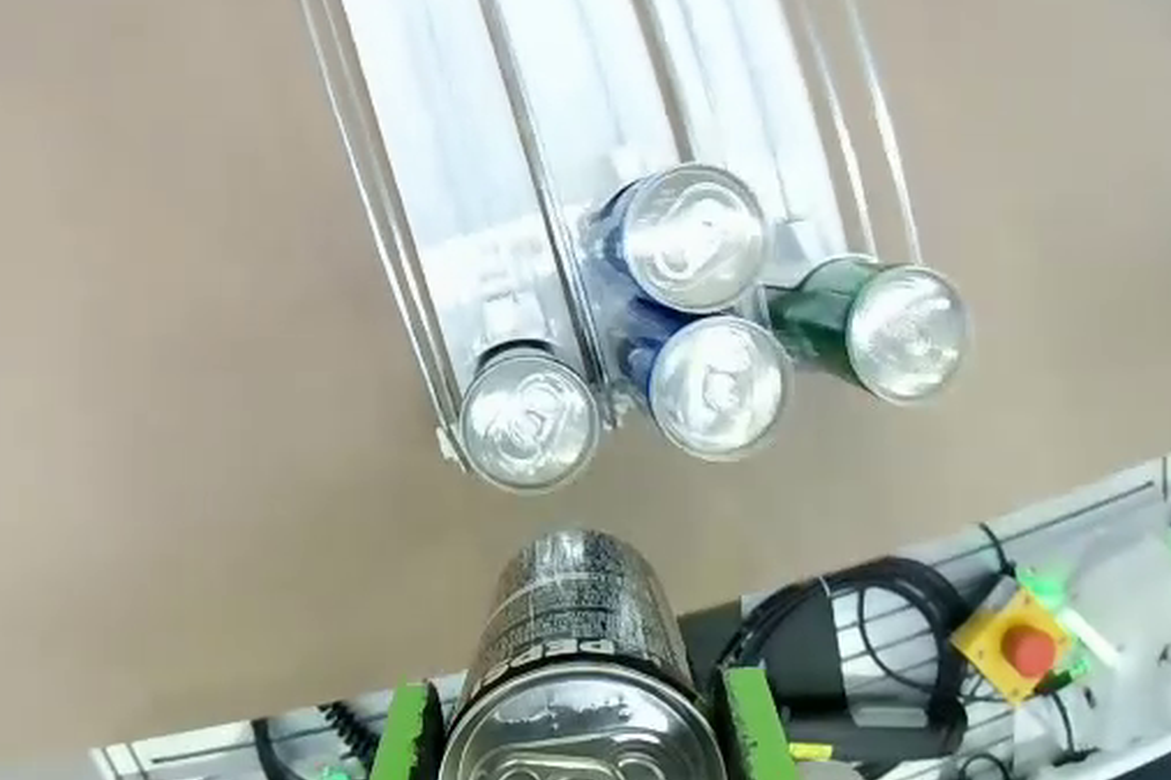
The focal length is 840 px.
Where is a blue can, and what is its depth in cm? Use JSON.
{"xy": [684, 231], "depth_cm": 27.3}
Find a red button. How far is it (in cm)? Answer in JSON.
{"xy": [1028, 647], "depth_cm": 53.0}
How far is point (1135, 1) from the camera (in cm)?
35.5
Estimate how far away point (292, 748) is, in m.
0.660
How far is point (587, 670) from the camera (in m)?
0.132
